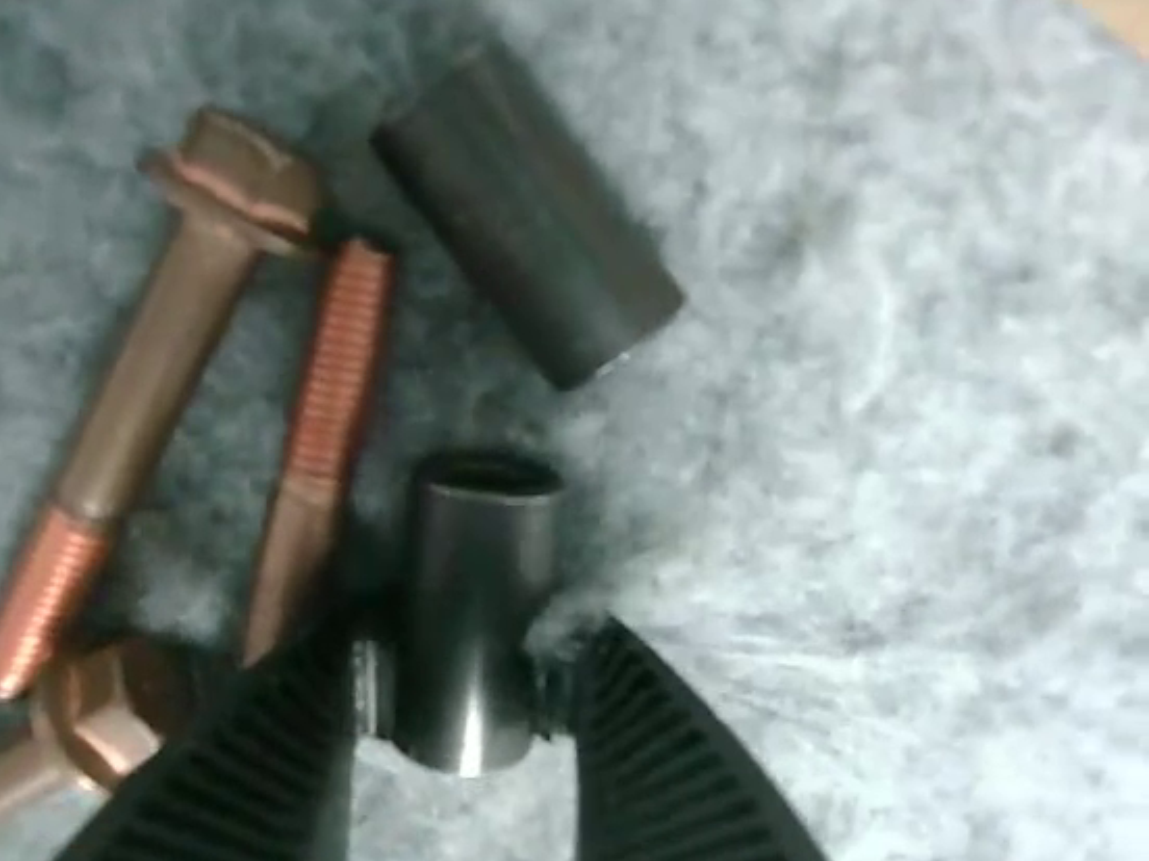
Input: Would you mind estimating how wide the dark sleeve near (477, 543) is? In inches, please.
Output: approx. 0.6 in
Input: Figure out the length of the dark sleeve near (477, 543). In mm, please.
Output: approx. 38 mm
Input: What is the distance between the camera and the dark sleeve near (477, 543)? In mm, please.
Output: approx. 102 mm
